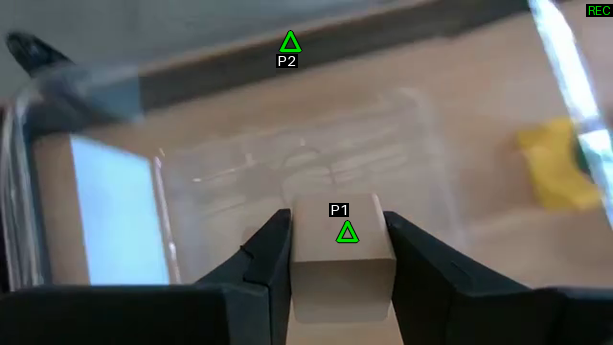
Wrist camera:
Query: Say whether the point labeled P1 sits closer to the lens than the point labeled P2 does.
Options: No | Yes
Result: Yes
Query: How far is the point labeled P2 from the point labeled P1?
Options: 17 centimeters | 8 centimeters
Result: 17 centimeters
